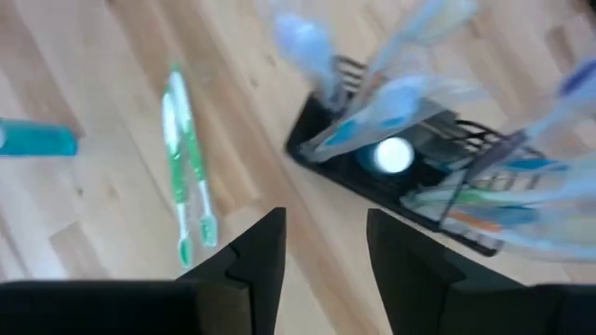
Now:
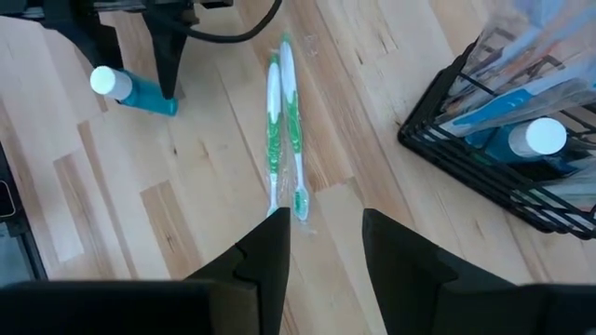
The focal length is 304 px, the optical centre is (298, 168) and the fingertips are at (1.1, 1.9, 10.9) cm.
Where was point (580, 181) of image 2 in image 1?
[445, 188]
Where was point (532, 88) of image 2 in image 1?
[360, 119]
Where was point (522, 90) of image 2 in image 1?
[355, 120]
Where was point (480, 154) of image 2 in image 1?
[359, 170]
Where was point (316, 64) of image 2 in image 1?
[209, 90]
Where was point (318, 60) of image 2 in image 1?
[211, 86]
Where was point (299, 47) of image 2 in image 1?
[192, 75]
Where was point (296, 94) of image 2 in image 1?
[192, 122]
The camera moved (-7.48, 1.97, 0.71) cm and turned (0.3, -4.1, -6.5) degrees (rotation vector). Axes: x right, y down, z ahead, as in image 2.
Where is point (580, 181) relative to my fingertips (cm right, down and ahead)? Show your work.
In image 1: (445, 188)
Lens distortion: small
With the camera's turn undone = (445, 188) rotated by (-0.3, 4.1, 6.5) degrees = (469, 209)
Shift in x = 469 - 580 = -111 px
Pixels from centre = 469 - 298 = 171 px
Depth = (focal length * move right - pixels from centre * move ahead) / shift = (304 * (-7.48) - 171 * 0.71) / (-111) = (-2273.92 - 121.41) / (-111) = -2395.33 / (-111) = 21.6 cm
Right of the camera ~ 20.3 cm
Down from the camera ~ 1.0 cm
From the fingertips = (right, down, depth) - fingertips = (20.3, 1.0, 21.6) - (1.1, 1.9, 10.9) = (19.2, -0.9, 10.7) cm
Is that point where the fingertips would close? no
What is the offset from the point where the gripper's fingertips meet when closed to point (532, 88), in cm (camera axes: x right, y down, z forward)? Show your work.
In image 1: (360, 119)
Lens distortion: small
With the camera's turn undone = (360, 119) rotated by (-0.3, 4.1, 6.5) degrees = (388, 128)
Shift in x = 388 - 532 = -144 px
Pixels from centre = 388 - 298 = 90 px
Depth = (focal length * move right - pixels from centre * move ahead) / shift = (304 * (-7.48) - 90 * 0.71) / (-144) = (-2273.92 - 63.9) / (-144) = -2337.82 / (-144) = 16.2 cm
Right of the camera = (x - centre x) * depth / focal length = (532 - 298) * 16.2 / 304 = 12.5 cm
Down from the camera = (y - centre y) * depth / focal length = (88 - 168) * 16.2 / 304 = -4.3 cm
From the fingertips = (right, down, depth) - fingertips = (12.5, -4.3, 16.2) - (1.1, 1.9, 10.9) = (11.4, -6.2, 5.3) cm
Is that point where the fingertips would close? no
